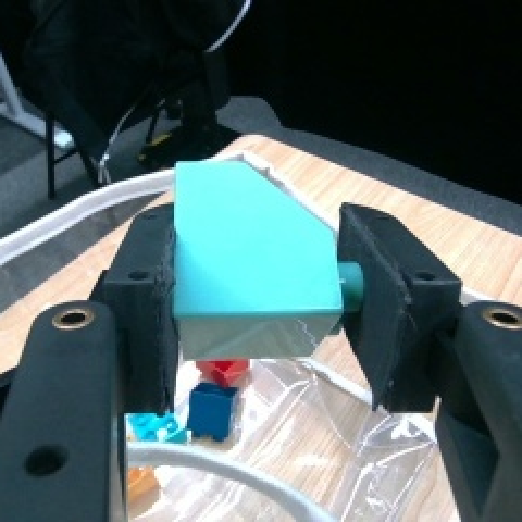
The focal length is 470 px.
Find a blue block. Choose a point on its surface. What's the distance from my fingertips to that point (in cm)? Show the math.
Where the fingertips would meet: pixel (253, 240), depth ≈ 10.8 cm
Blue block: pixel (212, 403), depth ≈ 33.9 cm
Ahead = object depth − fingertip depth = 33.9 − 10.8 = 23.1 cm
Right of the fingertips ≈ -2.0 cm
Down from the fingertips ≈ 10.7 cm
Distance = √(ahead² + right² + down²) = √(23.1² + (-2.0)² + 10.7²) = 25.5 cm
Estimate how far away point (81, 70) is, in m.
0.968
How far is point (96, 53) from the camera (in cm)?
96.6
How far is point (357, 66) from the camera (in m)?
1.185
